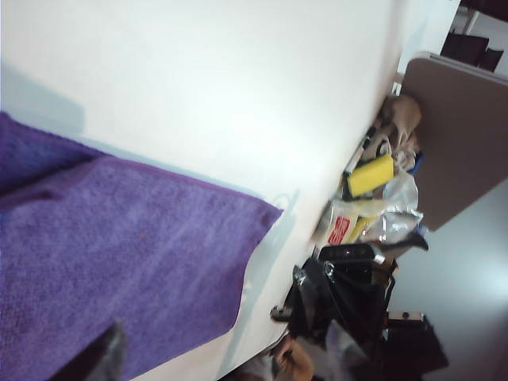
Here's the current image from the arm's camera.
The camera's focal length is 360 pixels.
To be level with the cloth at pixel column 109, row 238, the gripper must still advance 0.074 m.
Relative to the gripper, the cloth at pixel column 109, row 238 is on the left.
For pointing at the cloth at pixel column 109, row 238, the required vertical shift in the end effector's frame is down.
